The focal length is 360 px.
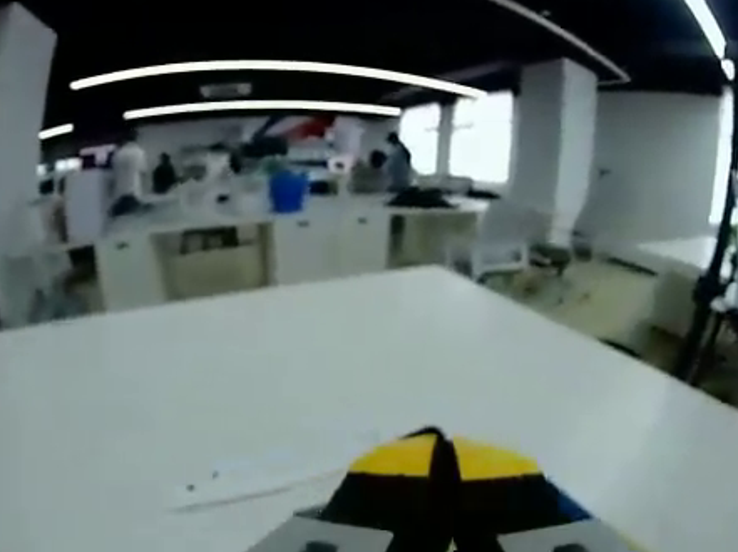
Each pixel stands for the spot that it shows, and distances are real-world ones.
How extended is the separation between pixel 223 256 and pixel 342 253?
95.32 inches

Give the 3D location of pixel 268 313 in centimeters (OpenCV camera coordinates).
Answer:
(-21.5, 7.7, 73.4)

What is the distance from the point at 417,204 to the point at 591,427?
7.865 feet

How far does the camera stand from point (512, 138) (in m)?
4.603

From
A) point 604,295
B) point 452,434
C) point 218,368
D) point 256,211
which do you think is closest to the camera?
point 452,434

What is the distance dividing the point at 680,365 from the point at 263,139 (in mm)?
6171

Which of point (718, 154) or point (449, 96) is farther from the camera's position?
point (449, 96)

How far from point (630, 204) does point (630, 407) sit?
449.5cm

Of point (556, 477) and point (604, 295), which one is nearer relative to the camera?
point (556, 477)

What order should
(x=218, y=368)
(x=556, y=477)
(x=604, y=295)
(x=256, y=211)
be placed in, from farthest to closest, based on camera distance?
(x=604, y=295)
(x=256, y=211)
(x=218, y=368)
(x=556, y=477)

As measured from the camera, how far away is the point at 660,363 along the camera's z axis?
5.465 feet

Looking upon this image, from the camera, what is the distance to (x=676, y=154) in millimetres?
2915

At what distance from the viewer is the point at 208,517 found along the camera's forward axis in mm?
263

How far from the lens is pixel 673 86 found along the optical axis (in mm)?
2735

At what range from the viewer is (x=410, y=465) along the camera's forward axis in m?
0.089

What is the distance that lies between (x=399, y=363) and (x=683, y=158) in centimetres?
459.1

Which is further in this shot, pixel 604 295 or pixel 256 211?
pixel 604 295

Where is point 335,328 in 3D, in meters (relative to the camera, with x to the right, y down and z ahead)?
(-0.065, 0.099, 0.671)

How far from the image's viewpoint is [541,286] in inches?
122.81

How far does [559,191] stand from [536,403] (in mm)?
4037

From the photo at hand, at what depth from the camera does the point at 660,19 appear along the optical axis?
183.6 cm

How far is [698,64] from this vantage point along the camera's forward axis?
2.185 m

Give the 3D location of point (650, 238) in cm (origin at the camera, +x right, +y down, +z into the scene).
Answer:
(343.7, -51.2, 338.6)
